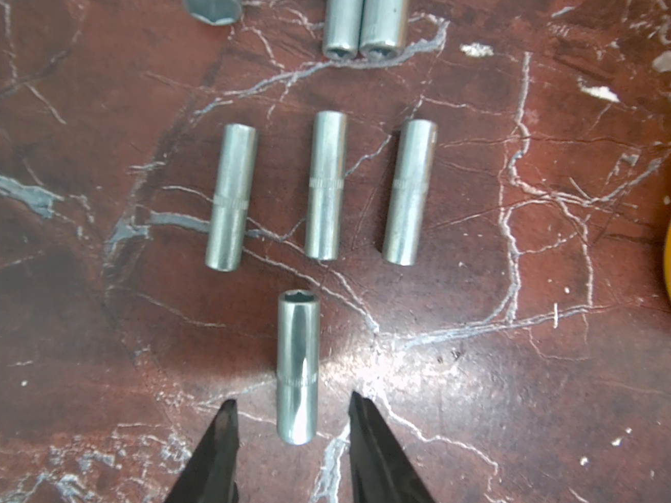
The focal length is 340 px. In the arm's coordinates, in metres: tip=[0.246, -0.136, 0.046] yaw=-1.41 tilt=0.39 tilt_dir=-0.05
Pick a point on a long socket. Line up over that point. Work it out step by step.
Long socket: at (298, 369)
Where the gripper would land: (290, 370)
Offset right in the picture ≈ 0.002 m
Offset up in the picture ≈ 0.001 m
Picture right, in the arm's axes = (cos(yaw), sin(yaw)) = (cos(-1.41), sin(-1.41)) = (0.160, -0.987)
Picture up, in the arm's axes = (-sin(yaw), cos(yaw)) = (0.987, 0.160)
Move = offset right × picture right + offset up × picture up = 0.002 × (0.160, -0.987) + 0.001 × (0.987, 0.160) = (0.001, -0.002) m
New position = tip + move = (0.246, -0.136) + (0.001, -0.002) = (0.247, -0.138) m
Length of the move = √(0.001² + (-0.002)²) = 0.002 m
Lined up already (within 0.02 m)? 0.002 < 0.02, so yes
